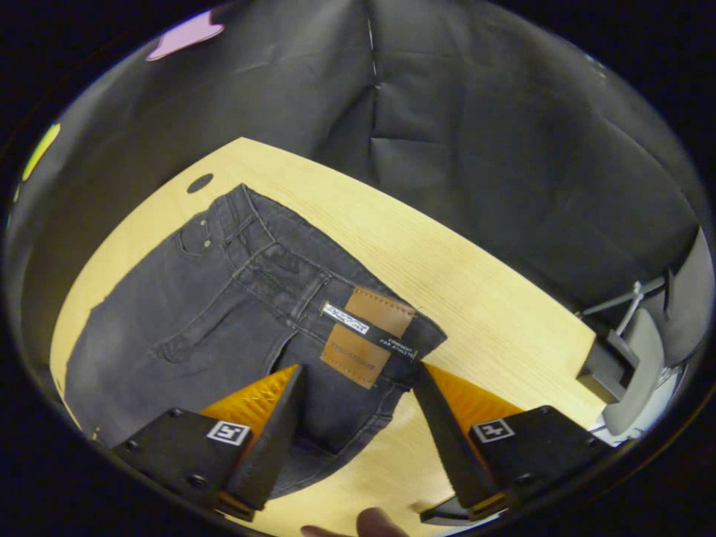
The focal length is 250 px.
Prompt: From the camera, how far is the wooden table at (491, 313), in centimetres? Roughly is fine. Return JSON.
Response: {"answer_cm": 16}

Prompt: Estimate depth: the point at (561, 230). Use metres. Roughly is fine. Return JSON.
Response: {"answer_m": 0.58}

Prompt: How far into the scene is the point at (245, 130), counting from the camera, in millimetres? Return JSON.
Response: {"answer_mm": 413}

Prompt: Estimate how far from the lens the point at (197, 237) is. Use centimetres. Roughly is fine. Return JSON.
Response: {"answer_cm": 23}

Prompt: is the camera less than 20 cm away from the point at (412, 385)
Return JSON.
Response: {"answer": true}

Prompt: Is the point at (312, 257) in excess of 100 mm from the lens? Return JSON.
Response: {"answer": true}

